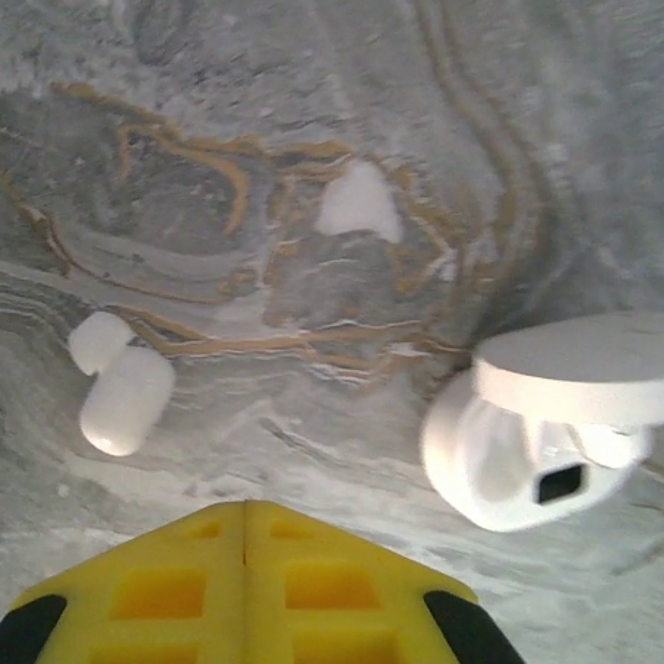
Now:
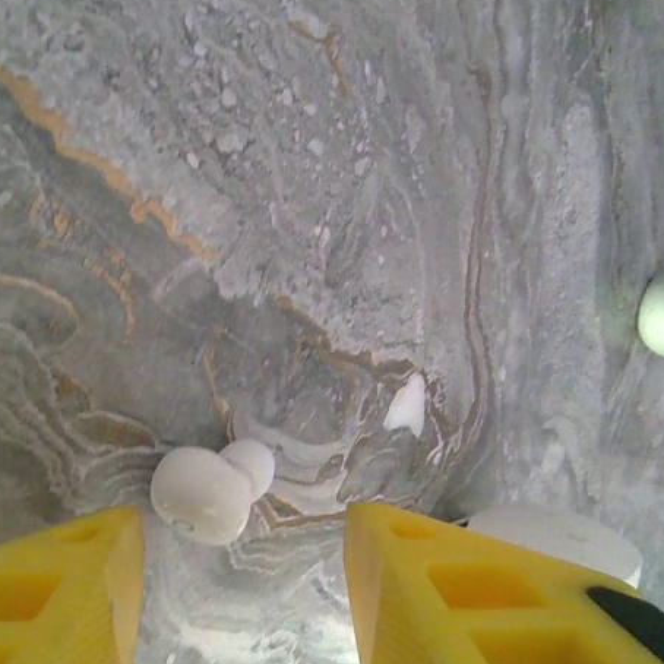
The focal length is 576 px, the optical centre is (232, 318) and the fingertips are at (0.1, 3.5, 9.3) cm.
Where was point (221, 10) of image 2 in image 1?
out of view
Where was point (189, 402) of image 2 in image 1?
out of view
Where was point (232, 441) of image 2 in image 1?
[61, 252]
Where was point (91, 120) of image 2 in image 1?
out of view
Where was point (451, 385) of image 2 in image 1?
[441, 171]
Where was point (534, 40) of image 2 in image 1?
out of view
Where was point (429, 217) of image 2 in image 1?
out of view
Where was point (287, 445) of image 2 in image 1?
[150, 256]
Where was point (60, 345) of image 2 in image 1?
out of view
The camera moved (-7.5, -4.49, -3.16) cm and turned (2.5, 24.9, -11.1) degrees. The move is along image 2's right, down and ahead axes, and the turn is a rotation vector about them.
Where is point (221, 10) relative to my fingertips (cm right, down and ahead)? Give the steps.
In image 1: out of view, so can't triangulate
Depth: about 9.8 cm
Right of the camera = (x - centre x) * depth / focal length = (221 - 232) * 9.8 / 576 = -0.2 cm
Down from the camera = (y - centre y) * depth / focal length = (10 - 318) * 9.8 / 576 = -5.2 cm
From the fingertips = (right, down, depth) - fingertips = (-0.2, -5.2, 9.8) - (0.1, 3.5, 9.3) = (-0.3, -8.7, 0.5) cm
If I closed now, would that point be between the fingertips? no
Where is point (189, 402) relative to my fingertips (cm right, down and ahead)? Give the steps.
In image 1: out of view, so can't triangulate
Depth: about 11.1 cm
Right of the camera = (x - centre x) * depth / focal length = (189 - 232) * 11.1 / 576 = -0.8 cm
Down from the camera = (y - centre y) * depth / focal length = (402 - 318) * 11.1 / 576 = 1.6 cm
From the fingertips = (right, down, depth) - fingertips = (-0.8, 1.6, 11.1) - (0.1, 3.5, 9.3) = (-0.9, -1.9, 1.8) cm
If I closed now, would that point be between the fingertips? no
